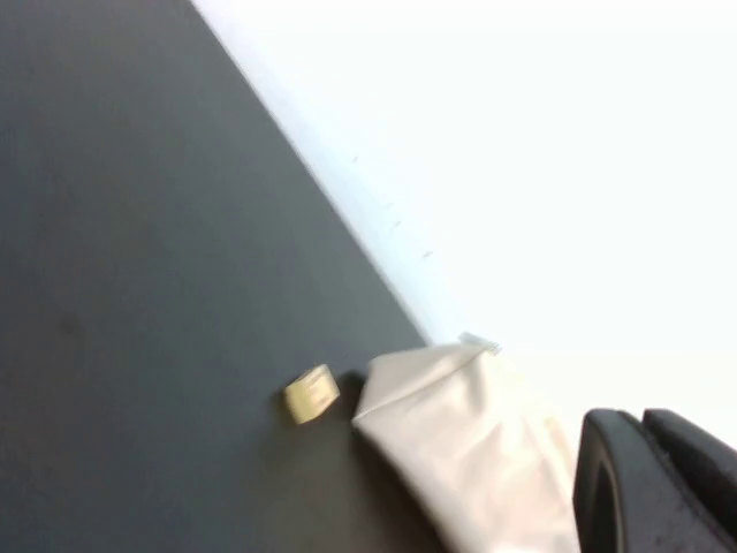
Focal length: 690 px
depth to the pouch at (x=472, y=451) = 47.3 cm
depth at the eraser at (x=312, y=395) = 38.3 cm
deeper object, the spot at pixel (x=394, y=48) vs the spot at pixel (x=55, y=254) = the spot at pixel (x=394, y=48)
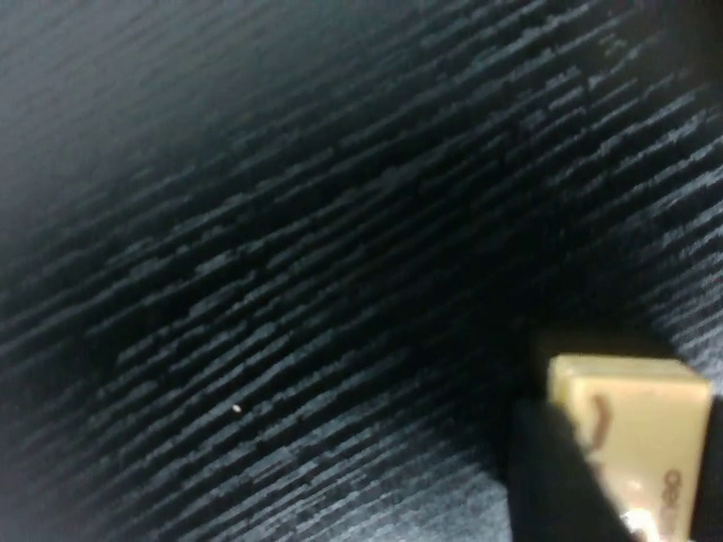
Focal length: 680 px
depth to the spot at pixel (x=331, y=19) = 11.1 cm
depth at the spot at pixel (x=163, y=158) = 11.4 cm
